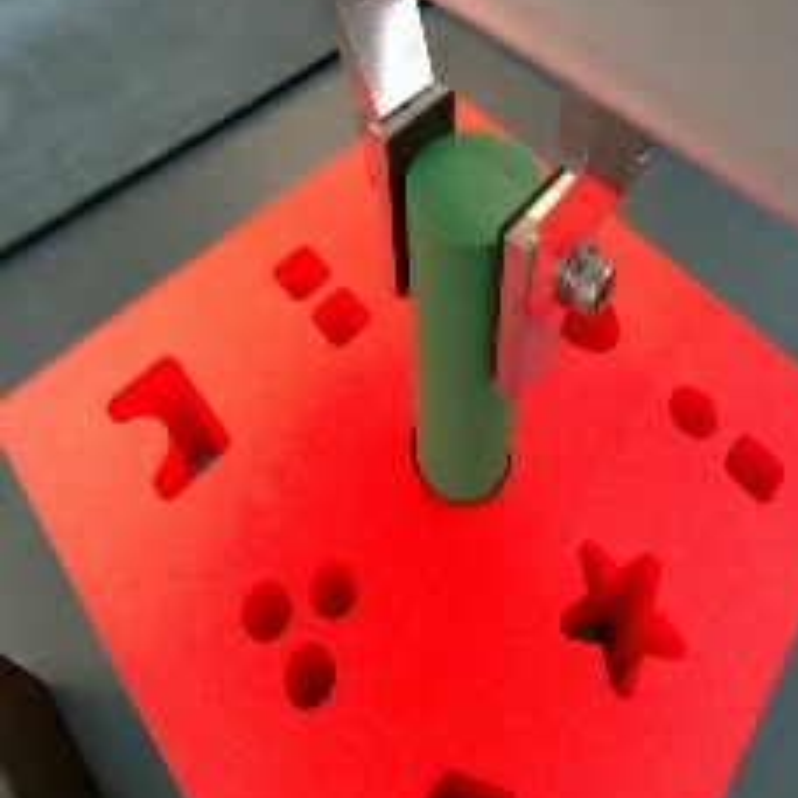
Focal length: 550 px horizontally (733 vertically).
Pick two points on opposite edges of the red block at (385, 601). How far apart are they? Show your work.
Physical span ≈ 23.2 cm
Edge pixels: (167, 758), (757, 336)
Apparent span = √((757 − 167)² + (758 − 336)²) = 725 px
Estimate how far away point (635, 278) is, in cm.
22.8
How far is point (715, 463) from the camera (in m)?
0.191
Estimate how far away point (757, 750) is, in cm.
19.8
